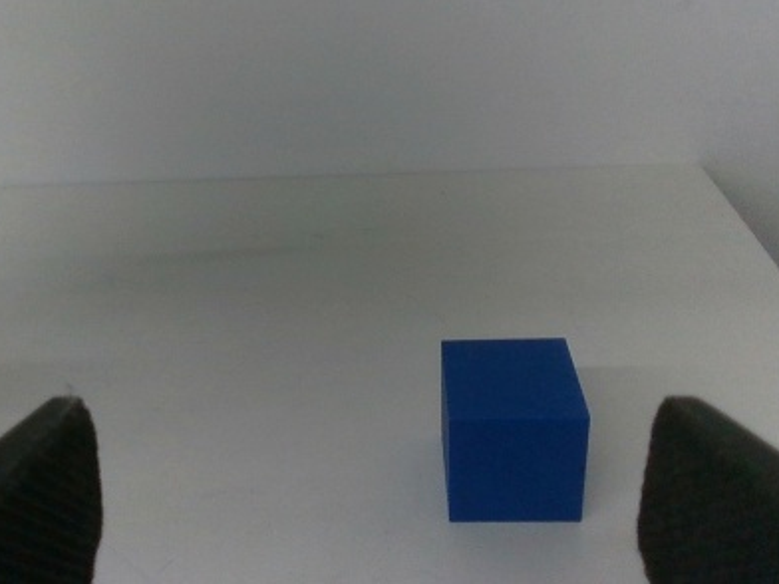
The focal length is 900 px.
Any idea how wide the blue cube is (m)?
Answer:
0.05 metres
